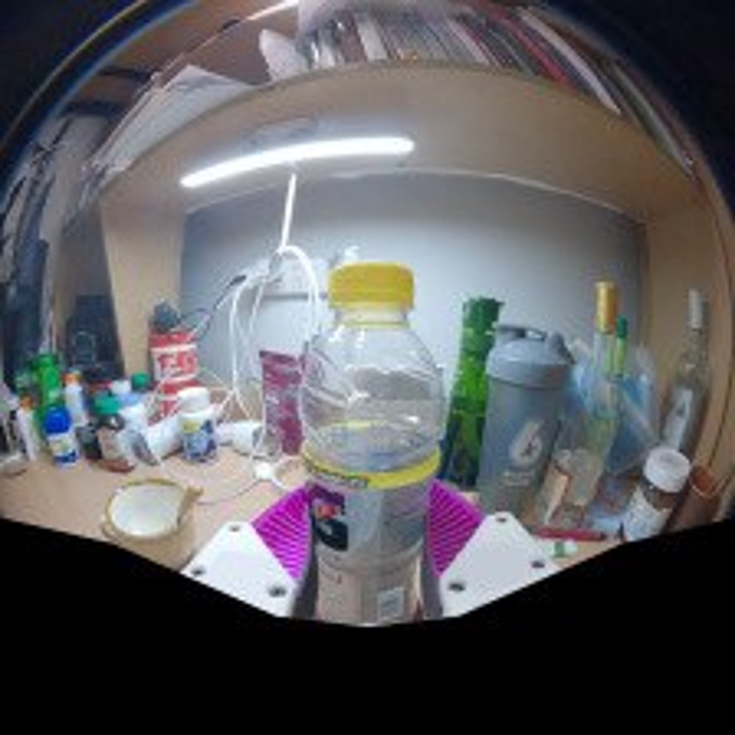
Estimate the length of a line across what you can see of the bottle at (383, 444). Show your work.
Physical size ≈ 5.0 cm
Edges: (303, 444), (438, 444)
Size in the image = 438 - 303 = 135 px
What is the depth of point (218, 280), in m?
0.612
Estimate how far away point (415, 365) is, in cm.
9.6
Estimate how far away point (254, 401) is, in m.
0.507
